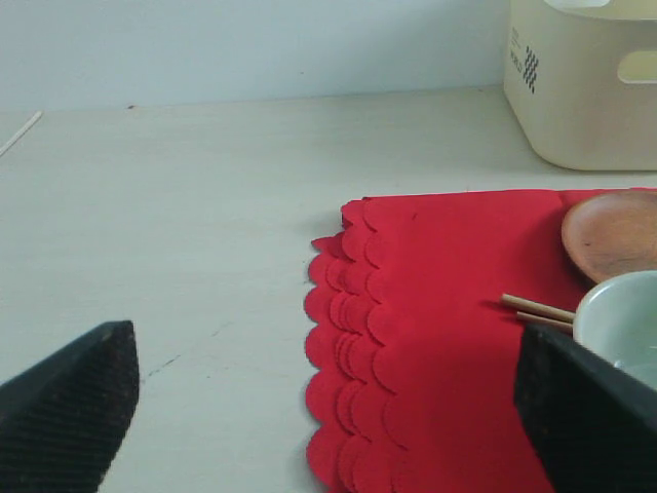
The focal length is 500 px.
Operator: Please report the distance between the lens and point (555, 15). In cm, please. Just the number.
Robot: 38.9
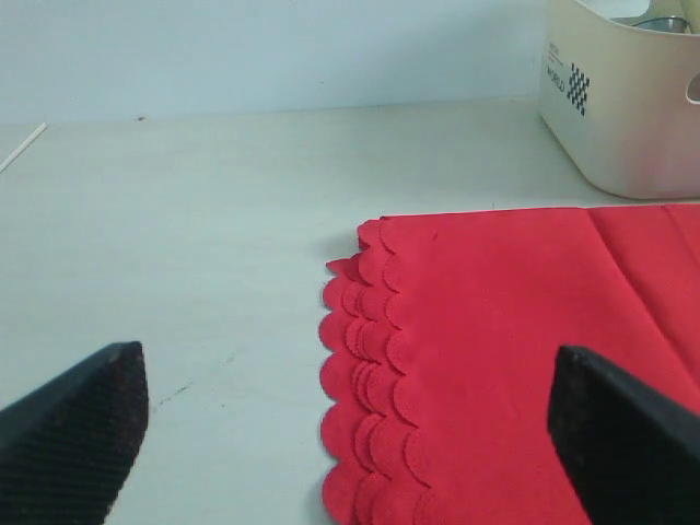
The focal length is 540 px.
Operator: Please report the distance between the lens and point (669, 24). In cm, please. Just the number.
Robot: 52.8
